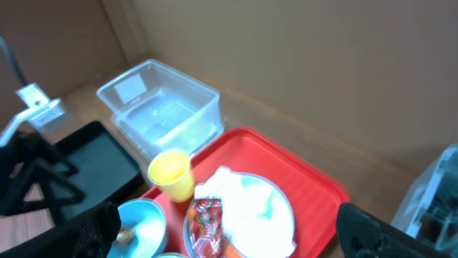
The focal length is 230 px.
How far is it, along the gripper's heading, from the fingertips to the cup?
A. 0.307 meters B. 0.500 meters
A.
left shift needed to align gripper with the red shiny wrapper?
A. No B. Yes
B.
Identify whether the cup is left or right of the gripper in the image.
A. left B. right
A.
